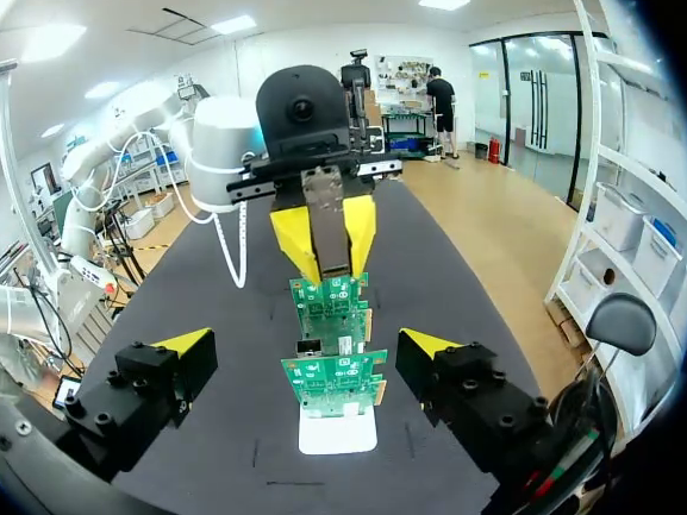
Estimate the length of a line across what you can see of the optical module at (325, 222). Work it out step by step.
Physical size ≈ 1.4 cm
Endpoints: (309, 224), (345, 220)
Size in the image = √((345 - 309)² + (224 - 220)²) = 36 px
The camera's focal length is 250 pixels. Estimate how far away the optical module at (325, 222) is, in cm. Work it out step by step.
Distance = focal length × physical size / size in the image = 250 × 1.4 / 36 = 9.7 cm
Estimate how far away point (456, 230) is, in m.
1.822
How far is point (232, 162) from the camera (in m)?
0.307
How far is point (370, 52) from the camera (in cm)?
302.4
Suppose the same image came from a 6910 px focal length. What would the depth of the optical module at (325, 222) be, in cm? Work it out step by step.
Distance = focal length × physical size / size in the image = 6910 × 1.4 / 36 = 268.7 cm
